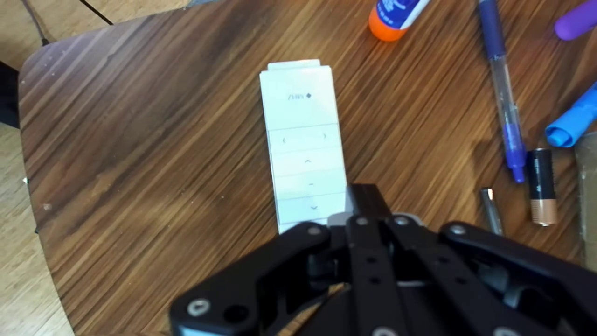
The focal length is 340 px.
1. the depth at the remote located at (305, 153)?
0.202 m, roughly.
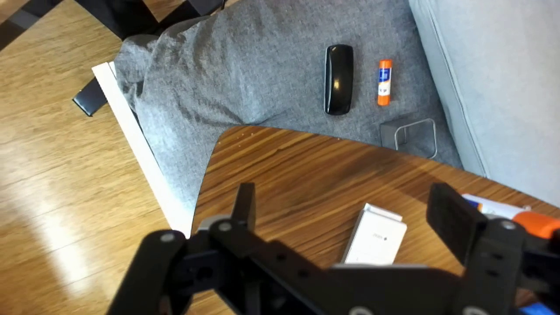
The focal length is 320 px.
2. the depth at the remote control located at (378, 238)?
0.288 m, roughly.
